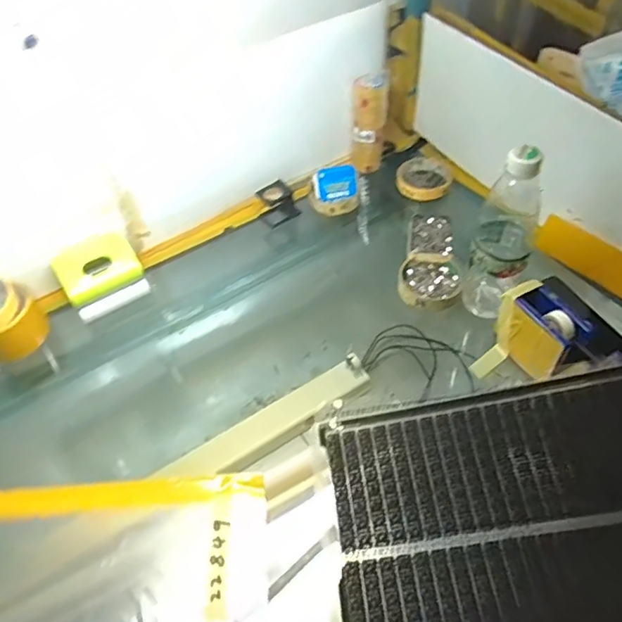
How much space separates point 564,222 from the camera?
74.7cm

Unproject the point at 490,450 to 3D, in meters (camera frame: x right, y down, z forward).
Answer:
(0.151, 0.118, 0.455)

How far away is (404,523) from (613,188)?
0.511 m

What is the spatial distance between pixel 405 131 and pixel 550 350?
0.560 m

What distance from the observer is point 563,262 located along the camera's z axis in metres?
0.772

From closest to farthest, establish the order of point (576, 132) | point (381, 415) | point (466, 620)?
point (466, 620) < point (381, 415) < point (576, 132)

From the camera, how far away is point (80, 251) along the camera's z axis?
0.720 m

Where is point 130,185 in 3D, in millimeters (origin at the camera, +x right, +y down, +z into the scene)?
(-293, -204, 877)

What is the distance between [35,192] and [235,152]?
12.33 inches

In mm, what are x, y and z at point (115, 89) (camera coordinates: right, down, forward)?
(-292, -330, 807)

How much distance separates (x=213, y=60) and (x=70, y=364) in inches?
20.15

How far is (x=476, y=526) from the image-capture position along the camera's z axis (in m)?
0.431

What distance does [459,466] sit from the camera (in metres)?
0.454

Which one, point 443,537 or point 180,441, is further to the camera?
point 180,441

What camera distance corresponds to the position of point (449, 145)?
92.0 cm

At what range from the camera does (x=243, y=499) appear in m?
0.563

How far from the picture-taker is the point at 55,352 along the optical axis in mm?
793

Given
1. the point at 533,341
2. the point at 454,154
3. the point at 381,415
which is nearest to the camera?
the point at 381,415

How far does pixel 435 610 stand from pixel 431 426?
141 millimetres

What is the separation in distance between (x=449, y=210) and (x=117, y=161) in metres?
0.547

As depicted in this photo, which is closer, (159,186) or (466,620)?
(466,620)

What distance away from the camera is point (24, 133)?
0.782 metres
